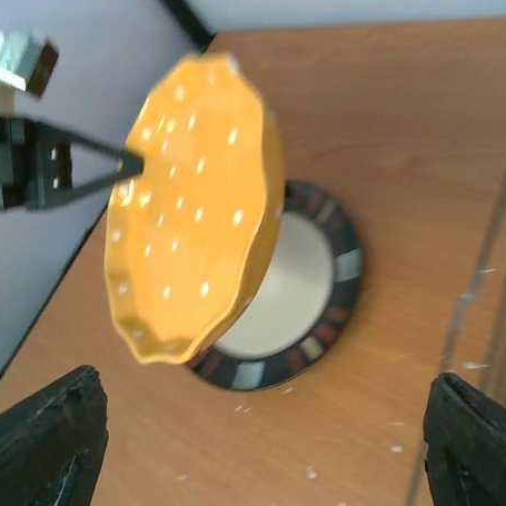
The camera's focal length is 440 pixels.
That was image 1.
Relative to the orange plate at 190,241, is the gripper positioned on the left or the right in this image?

right

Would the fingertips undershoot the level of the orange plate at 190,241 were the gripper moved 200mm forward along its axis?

No

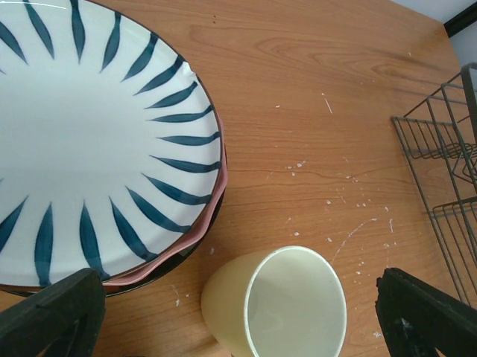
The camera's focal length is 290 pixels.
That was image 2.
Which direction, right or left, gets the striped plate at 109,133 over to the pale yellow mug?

right

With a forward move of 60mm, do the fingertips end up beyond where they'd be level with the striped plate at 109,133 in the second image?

No

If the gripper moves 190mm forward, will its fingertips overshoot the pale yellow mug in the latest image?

Yes

